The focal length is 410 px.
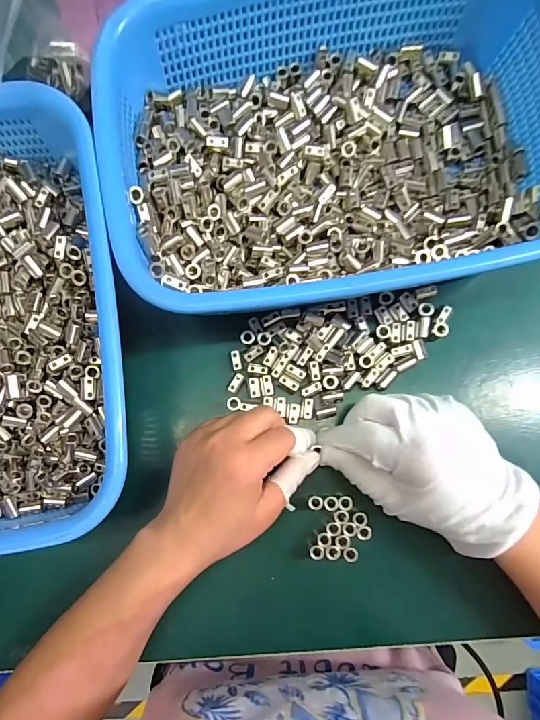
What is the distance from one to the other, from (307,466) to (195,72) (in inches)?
11.53

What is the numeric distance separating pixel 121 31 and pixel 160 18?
31 millimetres

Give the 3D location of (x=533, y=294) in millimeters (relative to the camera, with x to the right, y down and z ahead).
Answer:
(188, -40, 327)

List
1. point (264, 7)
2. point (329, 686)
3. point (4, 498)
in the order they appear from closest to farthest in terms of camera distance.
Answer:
point (329, 686) → point (4, 498) → point (264, 7)

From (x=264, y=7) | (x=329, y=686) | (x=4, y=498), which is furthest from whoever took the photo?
(x=264, y=7)

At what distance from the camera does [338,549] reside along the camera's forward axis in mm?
266

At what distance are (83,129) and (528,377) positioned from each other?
0.34 metres

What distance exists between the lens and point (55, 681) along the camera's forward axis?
206mm

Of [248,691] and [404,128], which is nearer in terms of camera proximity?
[248,691]

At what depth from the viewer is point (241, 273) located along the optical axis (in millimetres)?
285

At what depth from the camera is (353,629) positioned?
27.0 cm

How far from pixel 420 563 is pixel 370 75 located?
350mm

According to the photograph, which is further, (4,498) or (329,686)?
(4,498)

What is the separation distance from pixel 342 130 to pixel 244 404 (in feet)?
0.68

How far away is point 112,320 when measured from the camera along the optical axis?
239 millimetres

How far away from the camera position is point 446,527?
24.2 centimetres

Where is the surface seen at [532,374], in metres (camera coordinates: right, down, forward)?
(0.183, 0.017, 0.311)

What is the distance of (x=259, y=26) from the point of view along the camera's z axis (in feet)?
1.07

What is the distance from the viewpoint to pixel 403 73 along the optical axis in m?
0.35

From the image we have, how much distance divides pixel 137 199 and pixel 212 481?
18.5 cm

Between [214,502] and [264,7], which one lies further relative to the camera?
[264,7]

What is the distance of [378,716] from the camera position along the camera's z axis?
6.87 inches

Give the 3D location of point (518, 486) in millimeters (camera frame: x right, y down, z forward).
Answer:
(146, 79, 248)
